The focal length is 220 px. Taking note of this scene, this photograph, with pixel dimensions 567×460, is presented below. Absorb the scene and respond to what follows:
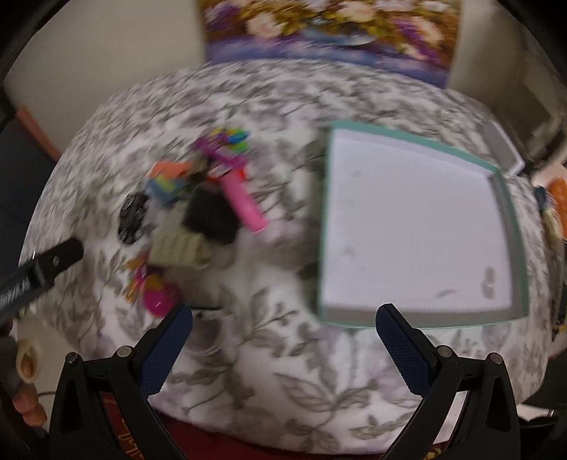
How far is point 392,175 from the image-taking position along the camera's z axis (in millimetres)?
225

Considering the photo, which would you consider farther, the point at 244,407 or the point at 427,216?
the point at 427,216

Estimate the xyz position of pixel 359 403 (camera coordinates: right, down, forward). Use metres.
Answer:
(0.070, 0.147, 0.151)

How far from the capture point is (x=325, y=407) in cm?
15.3

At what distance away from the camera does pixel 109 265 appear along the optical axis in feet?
0.726

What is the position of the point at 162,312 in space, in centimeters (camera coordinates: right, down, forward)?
(-11.1, 6.4, 17.3)

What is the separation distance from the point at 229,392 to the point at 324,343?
0.332ft

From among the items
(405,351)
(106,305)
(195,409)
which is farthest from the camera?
(106,305)

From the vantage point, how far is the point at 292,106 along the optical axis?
0.922 feet

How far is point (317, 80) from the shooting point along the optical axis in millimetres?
309

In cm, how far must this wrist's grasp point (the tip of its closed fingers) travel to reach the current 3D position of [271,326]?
6.8

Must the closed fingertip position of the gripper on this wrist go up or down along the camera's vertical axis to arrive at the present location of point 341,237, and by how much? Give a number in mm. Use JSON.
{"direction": "up", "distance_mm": 42}

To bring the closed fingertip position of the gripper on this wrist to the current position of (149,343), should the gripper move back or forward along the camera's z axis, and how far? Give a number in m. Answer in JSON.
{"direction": "back", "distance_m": 0.061}

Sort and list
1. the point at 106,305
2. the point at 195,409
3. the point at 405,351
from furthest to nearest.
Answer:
the point at 106,305, the point at 195,409, the point at 405,351

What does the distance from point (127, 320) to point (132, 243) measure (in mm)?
94

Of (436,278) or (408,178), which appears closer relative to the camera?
(436,278)

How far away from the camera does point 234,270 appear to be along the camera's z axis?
0.206 meters

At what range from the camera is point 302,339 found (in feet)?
0.586

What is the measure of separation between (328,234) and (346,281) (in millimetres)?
48

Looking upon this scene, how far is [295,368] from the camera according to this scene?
17.0cm

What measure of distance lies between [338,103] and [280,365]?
13.92 inches

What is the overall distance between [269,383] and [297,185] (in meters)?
0.203

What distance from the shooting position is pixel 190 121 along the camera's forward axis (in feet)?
0.976

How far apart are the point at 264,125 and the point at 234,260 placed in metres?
0.195

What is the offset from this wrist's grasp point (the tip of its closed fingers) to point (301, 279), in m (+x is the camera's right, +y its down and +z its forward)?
(0.016, -0.003, 0.069)

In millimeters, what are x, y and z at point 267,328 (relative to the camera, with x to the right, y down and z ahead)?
(-14, 77, 185)

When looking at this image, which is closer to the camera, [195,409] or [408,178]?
[195,409]
